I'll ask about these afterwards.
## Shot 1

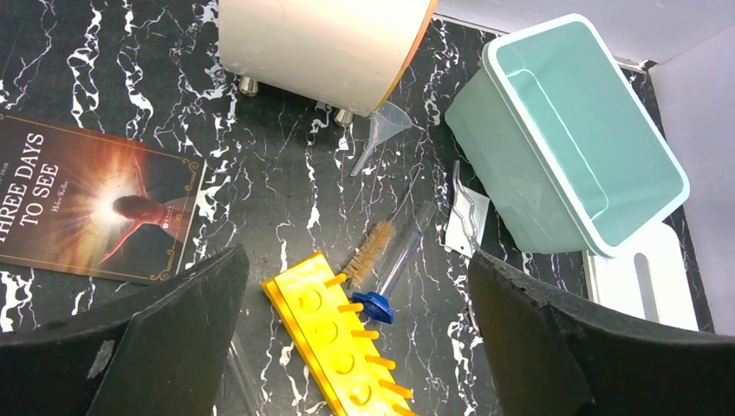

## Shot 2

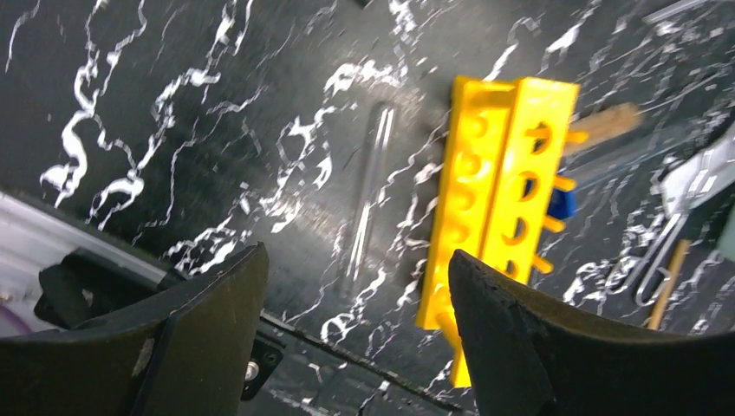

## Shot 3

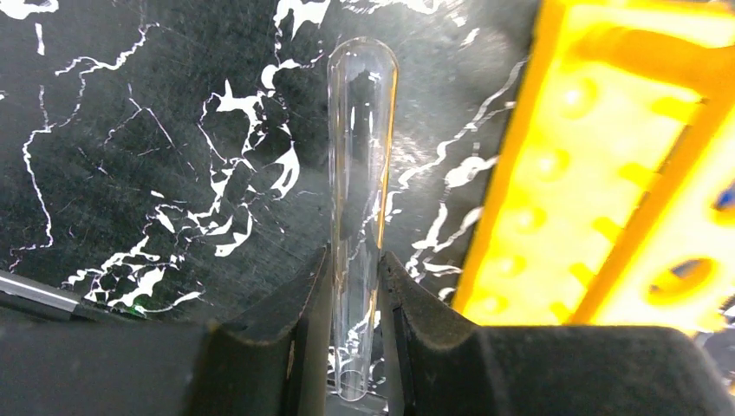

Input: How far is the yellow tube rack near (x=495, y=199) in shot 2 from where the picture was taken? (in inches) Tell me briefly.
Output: Somewhere near 9.7 inches.
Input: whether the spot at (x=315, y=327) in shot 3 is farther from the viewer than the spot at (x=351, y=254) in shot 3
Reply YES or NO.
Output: NO
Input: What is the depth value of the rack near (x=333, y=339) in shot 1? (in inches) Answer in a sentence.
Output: The rack near (x=333, y=339) in shot 1 sits about 15.1 inches away.
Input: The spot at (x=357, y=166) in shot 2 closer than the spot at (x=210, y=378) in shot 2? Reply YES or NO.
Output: NO
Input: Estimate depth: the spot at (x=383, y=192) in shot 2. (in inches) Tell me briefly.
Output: Close to 12.9 inches.
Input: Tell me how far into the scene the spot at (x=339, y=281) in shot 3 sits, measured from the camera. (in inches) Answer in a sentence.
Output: The depth is 5.4 inches.
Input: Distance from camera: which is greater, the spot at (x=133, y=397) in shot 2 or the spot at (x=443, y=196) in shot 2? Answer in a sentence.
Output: The spot at (x=443, y=196) in shot 2 is further.
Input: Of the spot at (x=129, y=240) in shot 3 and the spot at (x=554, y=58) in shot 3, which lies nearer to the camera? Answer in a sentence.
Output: The spot at (x=554, y=58) in shot 3 is nearer the lens.
